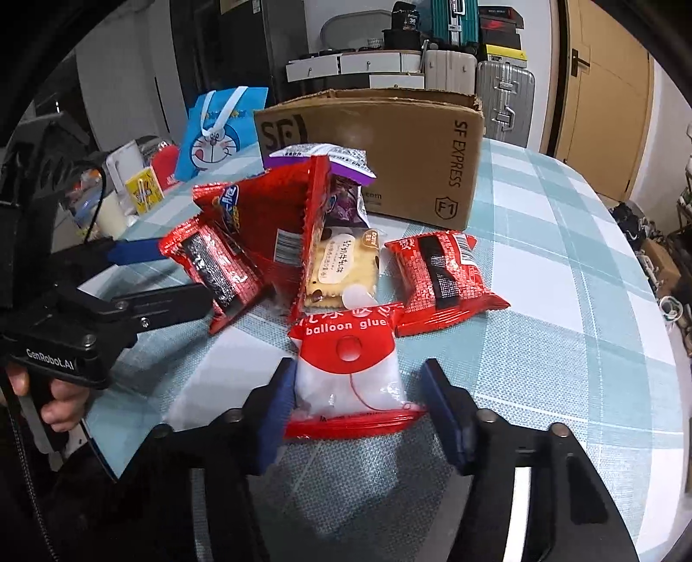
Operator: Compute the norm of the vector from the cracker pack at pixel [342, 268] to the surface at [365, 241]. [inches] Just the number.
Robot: 1.2
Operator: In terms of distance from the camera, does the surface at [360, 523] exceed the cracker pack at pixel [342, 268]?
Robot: No.
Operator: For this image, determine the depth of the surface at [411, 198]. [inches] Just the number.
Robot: 7.8
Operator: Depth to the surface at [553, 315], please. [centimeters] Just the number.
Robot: 14.4
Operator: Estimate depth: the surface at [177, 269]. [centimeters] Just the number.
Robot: 20.7
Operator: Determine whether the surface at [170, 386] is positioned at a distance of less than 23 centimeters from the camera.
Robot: Yes.
